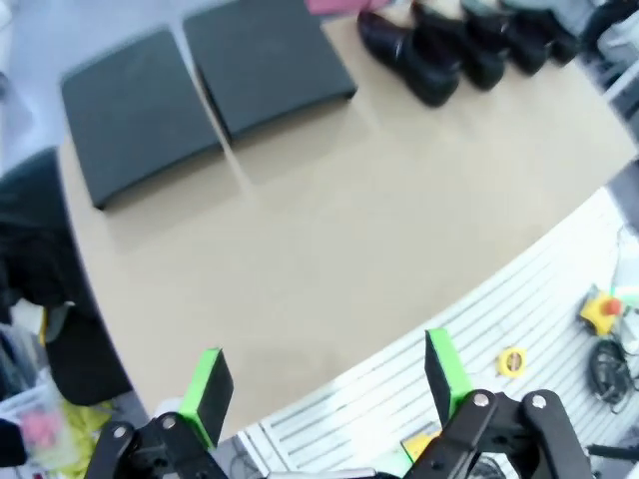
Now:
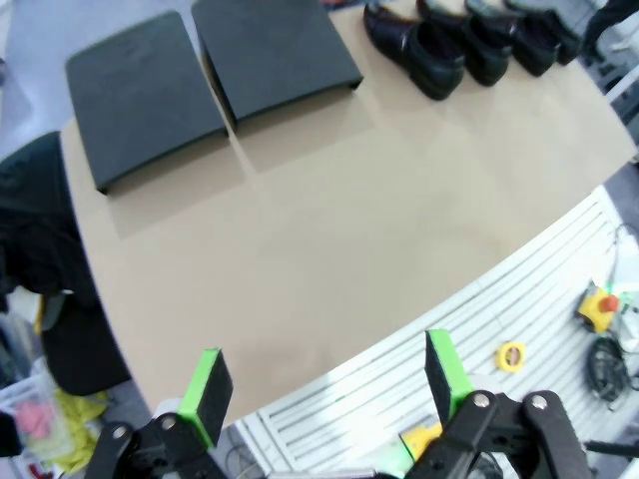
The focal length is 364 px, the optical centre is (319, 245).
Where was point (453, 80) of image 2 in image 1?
[450, 86]
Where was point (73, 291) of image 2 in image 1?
[75, 303]
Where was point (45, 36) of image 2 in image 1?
[43, 46]
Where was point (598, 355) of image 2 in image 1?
[600, 358]
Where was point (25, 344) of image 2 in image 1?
[30, 355]
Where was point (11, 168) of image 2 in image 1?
[10, 182]
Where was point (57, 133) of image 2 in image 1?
[54, 148]
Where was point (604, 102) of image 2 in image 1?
[603, 100]
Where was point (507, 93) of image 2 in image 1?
[505, 96]
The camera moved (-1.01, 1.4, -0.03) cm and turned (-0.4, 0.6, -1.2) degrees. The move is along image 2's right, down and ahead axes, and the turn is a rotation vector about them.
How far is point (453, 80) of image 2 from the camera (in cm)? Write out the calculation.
In image 1: (450, 86)
Lens distortion: too large to triangulate
Depth ≈ 56.2 cm
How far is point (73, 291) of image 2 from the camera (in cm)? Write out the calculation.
In image 1: (75, 303)
Lens distortion: too large to triangulate
Depth ≈ 84.9 cm
